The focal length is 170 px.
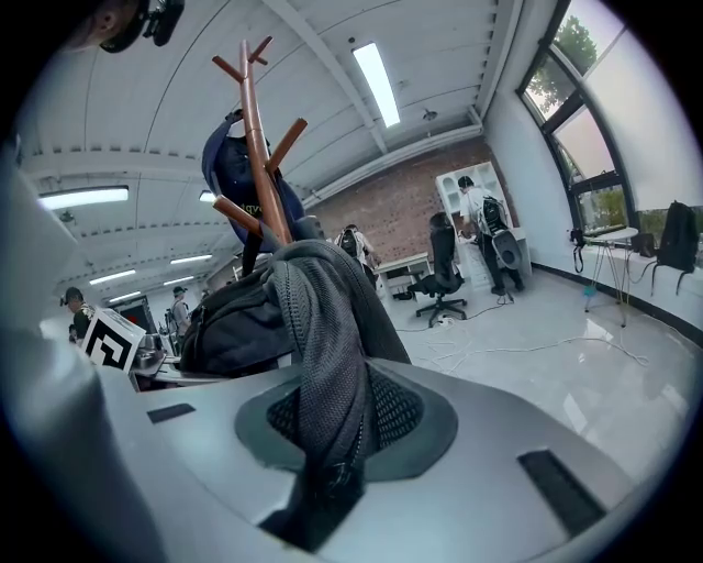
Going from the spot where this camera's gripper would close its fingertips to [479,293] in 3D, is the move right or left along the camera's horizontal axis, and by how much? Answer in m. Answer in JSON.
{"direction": "right", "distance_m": 1.853}

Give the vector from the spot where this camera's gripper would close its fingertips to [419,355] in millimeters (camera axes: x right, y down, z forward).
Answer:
(611, 630, 1241)

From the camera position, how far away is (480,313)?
1565mm

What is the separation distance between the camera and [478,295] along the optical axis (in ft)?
6.537

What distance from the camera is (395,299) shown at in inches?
122.92

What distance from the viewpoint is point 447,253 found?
159.3 centimetres

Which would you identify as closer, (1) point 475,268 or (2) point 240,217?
(2) point 240,217

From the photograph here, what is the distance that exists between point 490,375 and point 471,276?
5.534ft

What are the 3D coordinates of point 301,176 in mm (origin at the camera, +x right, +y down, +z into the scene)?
(-955, -1966, 2814)

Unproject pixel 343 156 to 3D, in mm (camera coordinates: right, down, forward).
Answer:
(-147, -2204, 2591)

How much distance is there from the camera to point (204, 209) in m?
2.454

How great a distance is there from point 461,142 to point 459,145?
0.085 m

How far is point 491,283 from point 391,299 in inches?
68.11

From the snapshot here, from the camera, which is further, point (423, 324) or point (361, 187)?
point (361, 187)

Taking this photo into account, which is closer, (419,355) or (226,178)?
(226,178)

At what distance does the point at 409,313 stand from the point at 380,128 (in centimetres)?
286.7

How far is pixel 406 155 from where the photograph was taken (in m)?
2.465

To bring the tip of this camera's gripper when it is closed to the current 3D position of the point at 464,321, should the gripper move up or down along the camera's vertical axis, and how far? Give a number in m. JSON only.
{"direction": "down", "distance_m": 0.407}

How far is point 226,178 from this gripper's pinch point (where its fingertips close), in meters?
0.303

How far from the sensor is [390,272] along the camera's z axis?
308.5 centimetres

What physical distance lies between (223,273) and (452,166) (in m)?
7.124

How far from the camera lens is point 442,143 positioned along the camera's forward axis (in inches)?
85.97

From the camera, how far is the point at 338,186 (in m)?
2.980

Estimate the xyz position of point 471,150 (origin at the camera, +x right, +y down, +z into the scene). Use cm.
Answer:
(214.0, -229.8, 211.8)

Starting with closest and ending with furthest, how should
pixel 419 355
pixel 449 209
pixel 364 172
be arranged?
pixel 419 355 → pixel 449 209 → pixel 364 172

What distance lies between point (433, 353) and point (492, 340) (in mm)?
536

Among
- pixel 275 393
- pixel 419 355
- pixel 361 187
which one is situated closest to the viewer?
pixel 275 393
